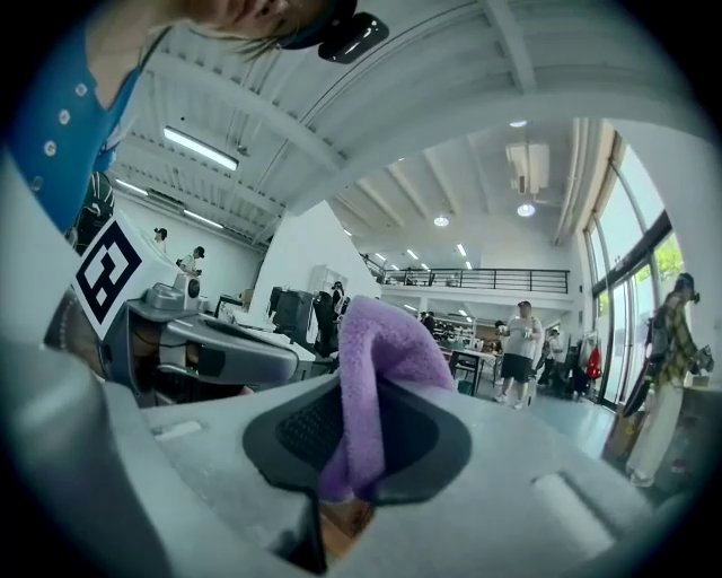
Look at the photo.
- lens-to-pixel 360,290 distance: 5.3 m
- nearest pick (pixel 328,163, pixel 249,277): pixel 328,163
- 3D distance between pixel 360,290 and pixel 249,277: 3.6 m
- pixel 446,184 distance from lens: 5.0 m
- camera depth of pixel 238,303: 3.1 m
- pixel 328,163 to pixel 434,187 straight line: 5.2 m
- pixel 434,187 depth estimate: 5.3 m
